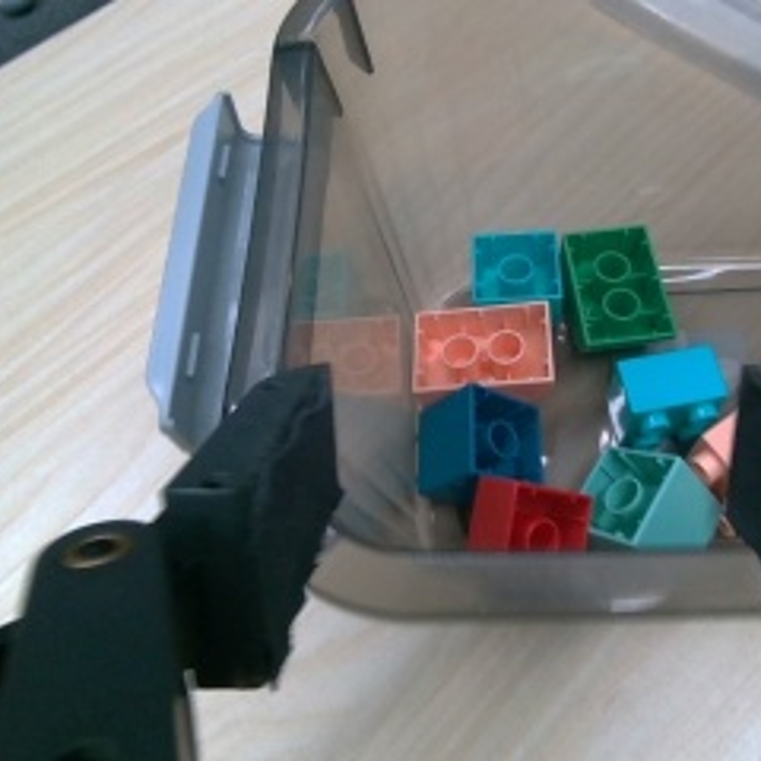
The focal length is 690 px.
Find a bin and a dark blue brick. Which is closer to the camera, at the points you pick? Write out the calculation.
Bin: pixel (328, 207), depth ≈ 16.2 cm
Dark blue brick: pixel (480, 439), depth ≈ 22.8 cm
Comparison: 16.2 < 22.8
Closer to the camera: bin
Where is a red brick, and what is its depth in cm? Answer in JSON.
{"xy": [527, 518], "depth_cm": 20.6}
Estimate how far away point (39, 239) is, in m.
0.308
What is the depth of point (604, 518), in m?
0.222
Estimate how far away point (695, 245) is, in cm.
28.5
